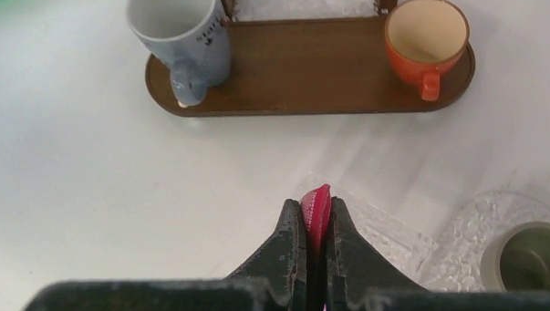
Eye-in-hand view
Q1. How far back from the lens is pixel <285, 33>?
A1. 386 millimeters

Q2. How far does the camera sit from pixel <430, 278>?
A2. 302 millimeters

Q3. How far away from the viewer does pixel <465, 10> sit?
A3. 385 millimeters

Q4. I need the actual distance from pixel <472, 218> to pixel <441, 287>, not the on-screen one.
A4. 64 millimeters

Q5. What's the camera depth reading for pixel <441, 287>?
A5. 298 millimeters

Q6. Which one is less deep in the scene, pixel <472, 218> or pixel <73, 77>?
A6. pixel <472, 218>

